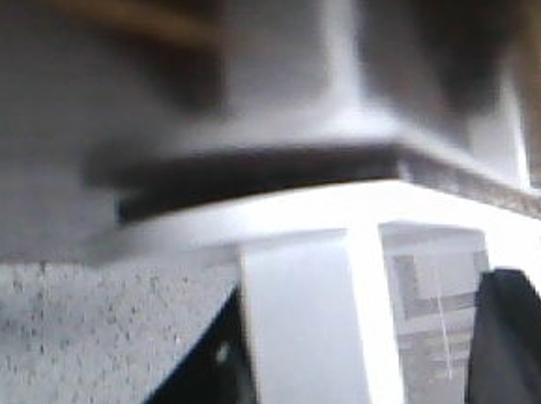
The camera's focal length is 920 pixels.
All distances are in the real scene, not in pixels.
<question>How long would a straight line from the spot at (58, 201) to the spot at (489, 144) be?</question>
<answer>Roughly 6.1 cm.</answer>
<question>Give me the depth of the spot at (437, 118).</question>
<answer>Roughly 10.7 cm.</answer>
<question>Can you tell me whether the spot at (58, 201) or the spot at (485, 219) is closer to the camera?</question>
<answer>The spot at (58, 201).</answer>
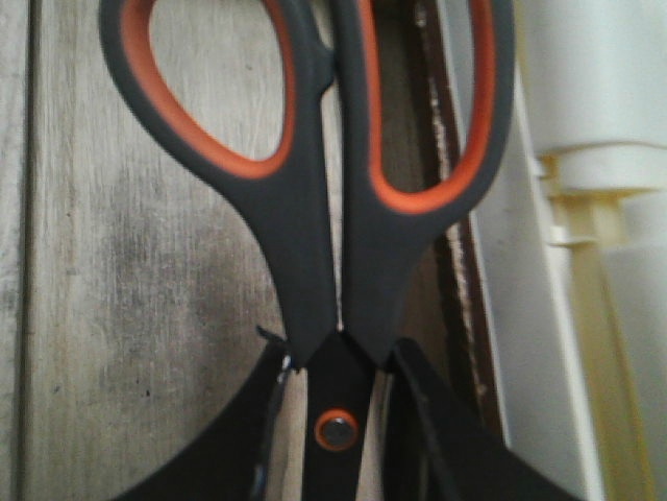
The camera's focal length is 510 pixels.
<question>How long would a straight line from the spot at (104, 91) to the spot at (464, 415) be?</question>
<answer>Roughly 19.9 cm.</answer>
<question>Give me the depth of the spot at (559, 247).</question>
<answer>Roughly 15.8 cm.</answer>
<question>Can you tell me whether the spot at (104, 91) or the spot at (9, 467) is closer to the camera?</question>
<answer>The spot at (9, 467).</answer>
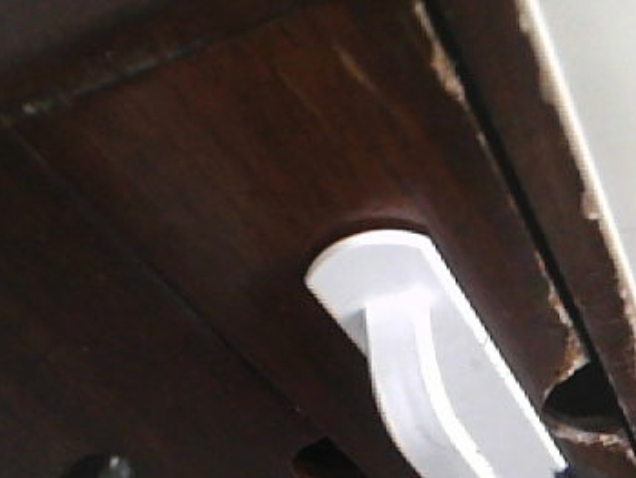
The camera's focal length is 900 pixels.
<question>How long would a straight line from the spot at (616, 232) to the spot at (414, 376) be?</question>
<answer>Roughly 6.0 cm.</answer>
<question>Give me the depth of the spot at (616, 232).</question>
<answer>Roughly 20.6 cm.</answer>
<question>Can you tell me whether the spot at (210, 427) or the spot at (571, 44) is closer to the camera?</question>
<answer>The spot at (571, 44).</answer>
